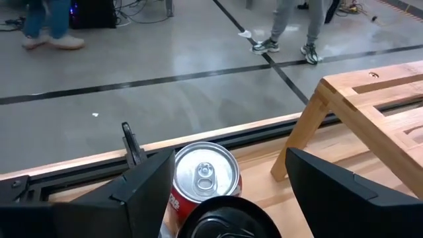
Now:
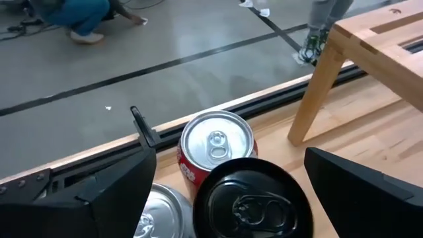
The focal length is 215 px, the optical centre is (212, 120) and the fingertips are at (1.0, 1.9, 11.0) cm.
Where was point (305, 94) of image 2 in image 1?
[292, 134]
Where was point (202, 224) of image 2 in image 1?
out of view
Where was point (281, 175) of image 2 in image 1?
[263, 217]
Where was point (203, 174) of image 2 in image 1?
[189, 205]
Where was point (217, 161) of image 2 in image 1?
[202, 193]
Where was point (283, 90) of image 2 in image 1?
[272, 125]
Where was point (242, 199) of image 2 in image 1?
[223, 236]
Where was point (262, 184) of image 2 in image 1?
[242, 223]
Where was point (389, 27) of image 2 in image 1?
[368, 89]
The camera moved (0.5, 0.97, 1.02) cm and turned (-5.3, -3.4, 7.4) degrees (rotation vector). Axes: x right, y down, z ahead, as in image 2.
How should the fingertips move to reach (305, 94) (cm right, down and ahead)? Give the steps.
Same point in image 1: (292, 134)
Lens distortion: small
Without the rotation = (292, 134) rotated by (5.3, 3.4, -7.4) degrees = (307, 103)
Disparity in y = 103 − 94 = 9 px, too small to triangulate
Depth ≈ 24.0 cm
Right of the camera = (x − centre x) × depth ÷ focal length = (305 − 212) × 24.0 ÷ 215 = 10.4 cm
Down from the camera = (y − centre y) × depth ÷ focal length = (94 − 120) × 24.0 ÷ 215 = -2.9 cm
Offset = (right, down, depth) − fingertips = (10.4, -2.9, 24.0) − (1.0, 1.9, 11.0) = (9.4, -4.8, 13.0) cm
Is that point where the fingertips would close? no
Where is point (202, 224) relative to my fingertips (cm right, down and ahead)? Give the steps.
Same point in image 1: out of view, so can't triangulate
Depth ≈ 10.1 cm
Right of the camera = (x − centre x) × depth ÷ focal length = (202 − 212) × 10.1 ÷ 215 = -0.5 cm
Down from the camera = (y − centre y) × depth ÷ focal length = (224 − 120) × 10.1 ÷ 215 = 4.9 cm
Offset = (right, down, depth) − fingertips = (-0.5, 4.9, 10.1) − (1.0, 1.9, 11.0) = (-1.5, 3.0, -0.9) cm
Is that point where the fingertips would close? no
